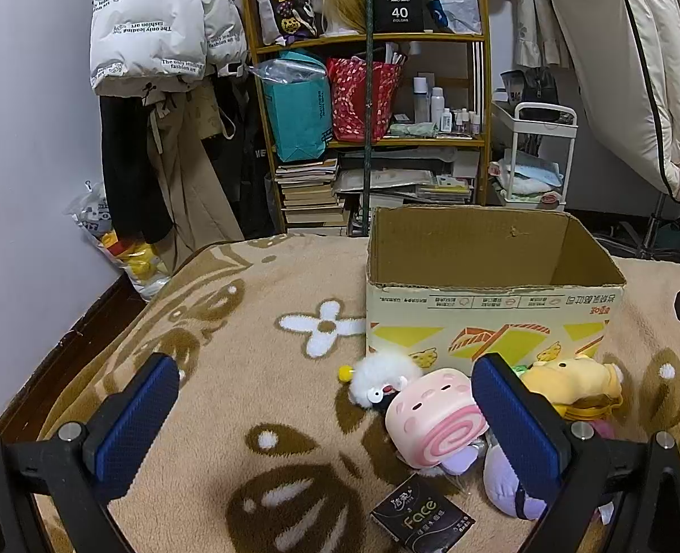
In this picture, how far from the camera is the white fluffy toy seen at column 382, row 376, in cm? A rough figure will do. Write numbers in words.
Twenty-eight centimetres.
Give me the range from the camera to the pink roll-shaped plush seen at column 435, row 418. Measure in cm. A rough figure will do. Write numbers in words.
Twenty-three centimetres.
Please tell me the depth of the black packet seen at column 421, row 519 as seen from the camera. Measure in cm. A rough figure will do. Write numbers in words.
Twenty centimetres.
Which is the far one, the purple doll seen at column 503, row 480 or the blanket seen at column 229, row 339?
The blanket.
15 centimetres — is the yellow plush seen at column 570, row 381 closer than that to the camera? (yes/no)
No.
